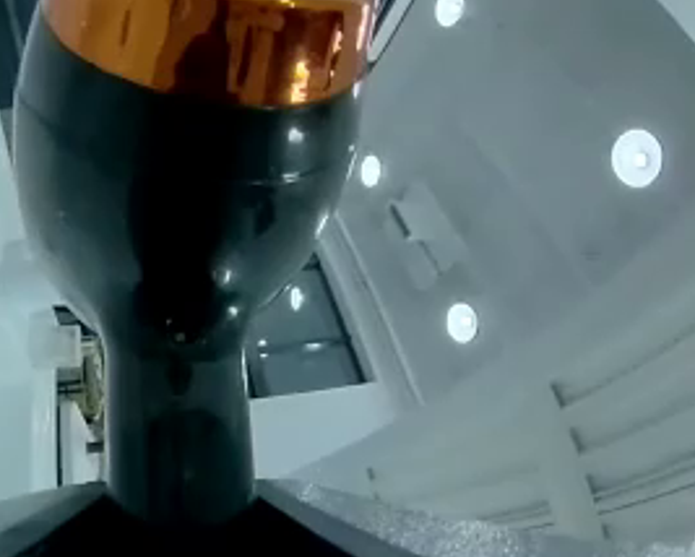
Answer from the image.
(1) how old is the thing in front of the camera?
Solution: Can't tell its age from a photo.
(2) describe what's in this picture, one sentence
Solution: A glossy dark object with a shiny orange band and a narrower lower end stands between the gripper jaws, with a pale ceiling with round lights behind it.
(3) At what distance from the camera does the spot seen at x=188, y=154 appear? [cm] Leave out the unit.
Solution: 6.7
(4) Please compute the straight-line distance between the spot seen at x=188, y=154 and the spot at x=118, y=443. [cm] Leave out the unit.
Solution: 6.8
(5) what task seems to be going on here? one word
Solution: Grasping
